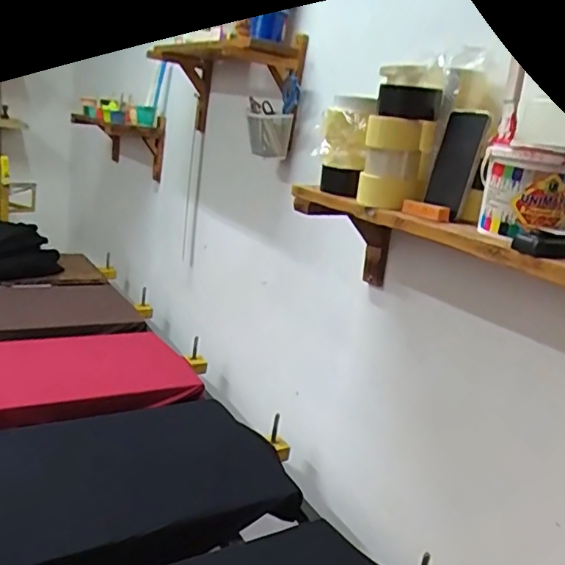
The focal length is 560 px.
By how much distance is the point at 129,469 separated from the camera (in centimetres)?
139.1

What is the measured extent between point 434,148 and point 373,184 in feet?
0.382

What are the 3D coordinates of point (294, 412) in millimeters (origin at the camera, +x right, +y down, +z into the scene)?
(33, 351, 1518)

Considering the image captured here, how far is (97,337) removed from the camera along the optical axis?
1.753m

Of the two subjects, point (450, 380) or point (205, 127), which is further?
point (205, 127)

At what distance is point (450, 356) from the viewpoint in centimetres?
121.8

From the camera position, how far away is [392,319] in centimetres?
128.3

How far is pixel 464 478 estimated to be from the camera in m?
1.173

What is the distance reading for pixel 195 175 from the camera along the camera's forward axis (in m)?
2.127

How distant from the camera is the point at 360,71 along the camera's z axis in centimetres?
154.4

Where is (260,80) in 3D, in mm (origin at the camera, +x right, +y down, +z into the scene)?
(-70, -651, 1805)

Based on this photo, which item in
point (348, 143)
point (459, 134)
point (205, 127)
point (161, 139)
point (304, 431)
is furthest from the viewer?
point (161, 139)

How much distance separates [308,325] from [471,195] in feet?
2.445

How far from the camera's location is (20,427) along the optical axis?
1223 mm

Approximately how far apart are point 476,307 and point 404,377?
0.800 ft

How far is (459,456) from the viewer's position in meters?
1.187

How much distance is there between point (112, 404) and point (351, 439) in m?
0.611

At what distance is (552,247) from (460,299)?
530mm

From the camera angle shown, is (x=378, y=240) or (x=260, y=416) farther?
(x=260, y=416)

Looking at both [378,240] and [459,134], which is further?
[378,240]

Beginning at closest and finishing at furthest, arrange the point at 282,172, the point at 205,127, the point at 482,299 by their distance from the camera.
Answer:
the point at 482,299 → the point at 282,172 → the point at 205,127

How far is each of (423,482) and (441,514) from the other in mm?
74

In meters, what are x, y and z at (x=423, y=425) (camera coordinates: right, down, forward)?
(0.322, 0.328, 1.283)
